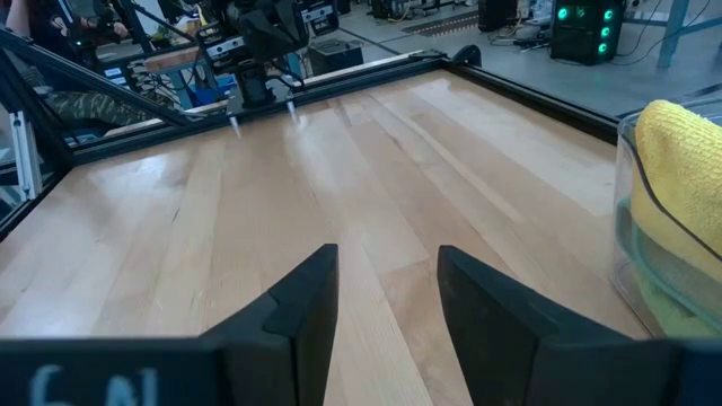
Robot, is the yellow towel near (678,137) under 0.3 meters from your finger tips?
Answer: Yep
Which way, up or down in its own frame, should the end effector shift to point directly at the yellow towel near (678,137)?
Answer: Up
